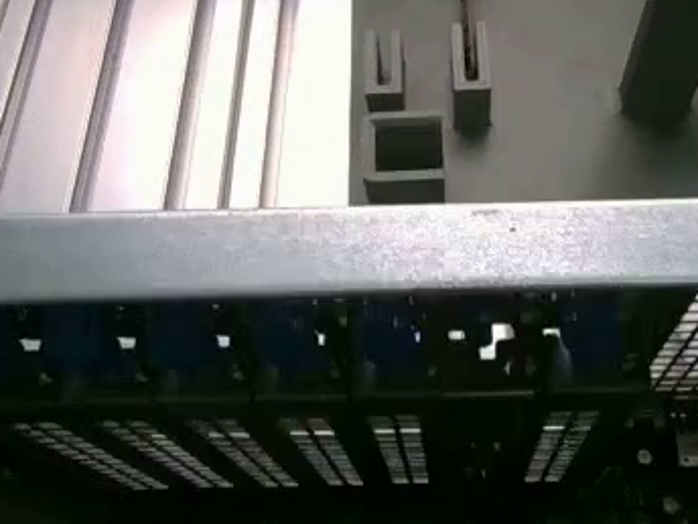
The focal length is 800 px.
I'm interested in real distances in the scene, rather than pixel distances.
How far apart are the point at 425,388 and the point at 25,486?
0.377 ft

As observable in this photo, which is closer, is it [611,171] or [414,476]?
[414,476]

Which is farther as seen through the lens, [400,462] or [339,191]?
[339,191]

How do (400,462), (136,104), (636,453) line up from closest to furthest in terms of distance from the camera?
(400,462), (636,453), (136,104)

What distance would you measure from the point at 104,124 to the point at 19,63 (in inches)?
2.33

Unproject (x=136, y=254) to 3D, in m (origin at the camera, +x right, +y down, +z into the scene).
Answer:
(-0.035, -0.001, 0.140)

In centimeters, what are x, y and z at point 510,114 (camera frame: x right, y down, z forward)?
(7.1, -6.5, 34.7)

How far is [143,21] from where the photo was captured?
0.402m

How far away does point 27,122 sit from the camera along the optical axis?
0.380 m

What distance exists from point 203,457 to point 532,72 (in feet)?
0.753

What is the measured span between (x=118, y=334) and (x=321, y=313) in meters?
0.041

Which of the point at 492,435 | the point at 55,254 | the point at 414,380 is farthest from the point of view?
the point at 492,435

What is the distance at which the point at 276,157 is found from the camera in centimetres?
35.6

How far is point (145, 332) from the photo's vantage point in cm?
16.3

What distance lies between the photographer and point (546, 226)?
0.436 ft

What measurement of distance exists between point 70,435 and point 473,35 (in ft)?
0.769

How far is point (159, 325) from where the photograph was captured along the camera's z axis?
0.158 metres

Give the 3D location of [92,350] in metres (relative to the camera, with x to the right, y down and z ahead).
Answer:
(-0.050, 0.018, 0.167)

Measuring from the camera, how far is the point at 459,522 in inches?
10.14

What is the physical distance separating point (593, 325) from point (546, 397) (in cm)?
2.0

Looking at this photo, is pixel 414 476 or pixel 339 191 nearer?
pixel 414 476

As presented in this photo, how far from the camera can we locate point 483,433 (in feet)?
0.634

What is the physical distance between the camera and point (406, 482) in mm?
246
